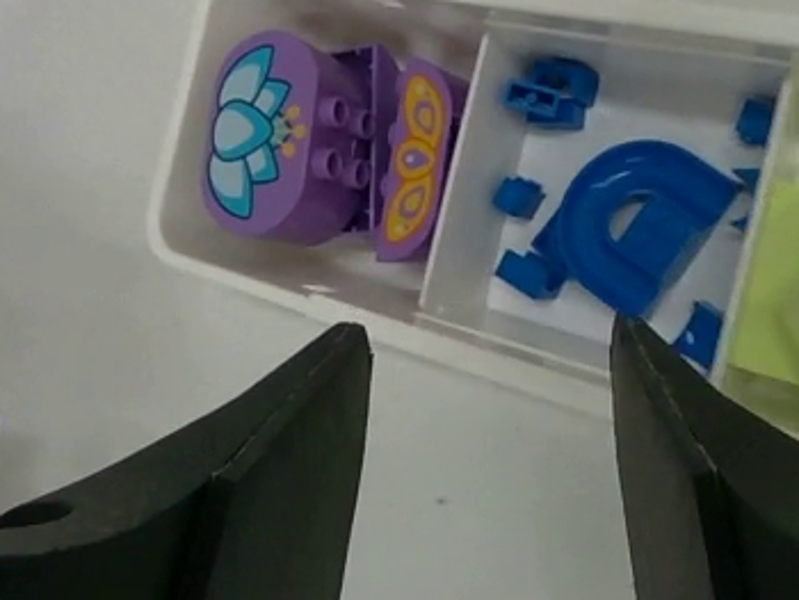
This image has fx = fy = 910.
The off-center distance of the purple lego seen at (432, 96) from the gripper centerline is 20 mm to the left.
The arm's lateral step to align the jaws with the tiny blue lego seen at (752, 112) is 70 mm to the right.
The z-distance from the camera to the purple lego seen at (432, 96) is 267 mm.
